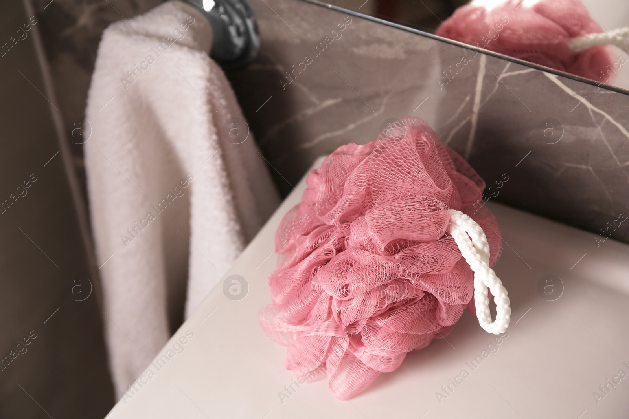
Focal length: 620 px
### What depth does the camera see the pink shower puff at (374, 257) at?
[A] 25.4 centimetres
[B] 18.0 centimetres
[A] 25.4 centimetres

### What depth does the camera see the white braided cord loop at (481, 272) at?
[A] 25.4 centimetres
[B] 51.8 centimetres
[A] 25.4 centimetres

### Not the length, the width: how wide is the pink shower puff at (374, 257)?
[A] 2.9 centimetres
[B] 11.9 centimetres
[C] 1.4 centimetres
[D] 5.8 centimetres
[B] 11.9 centimetres

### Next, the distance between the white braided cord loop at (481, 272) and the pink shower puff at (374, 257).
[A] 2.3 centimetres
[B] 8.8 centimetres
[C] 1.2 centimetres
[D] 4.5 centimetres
[D] 4.5 centimetres

